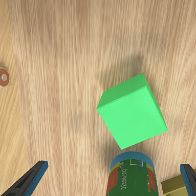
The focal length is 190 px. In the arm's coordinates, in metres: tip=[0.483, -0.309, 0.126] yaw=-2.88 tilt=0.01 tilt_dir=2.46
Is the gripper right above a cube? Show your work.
Cube: at (131, 112)
Where the gripper would land: (118, 120)
Error right in the picture ≈ 0.012 m
Error up in the picture ≈ 0.008 m
Picture right, in the arm's axes = (cos(yaw), sin(yaw)) = (cos(-2.88), sin(-2.88)) = (-0.966, -0.259)
Picture up, in the arm's axes = (-sin(yaw), cos(yaw)) = (0.259, -0.966)
Move = error right × picture right + error up × picture up = 0.012 × (-0.966, -0.259) + 0.008 × (0.259, -0.966) = (-0.010, -0.011) m
Goal = tip + move = (0.483, -0.309) + (-0.010, -0.011) = (0.473, -0.320) m
Length of the move = √((-0.010)² + (-0.011)²) = 0.015 m
Lined up (within 0.02 m)? 0.015 < 0.02, so yes
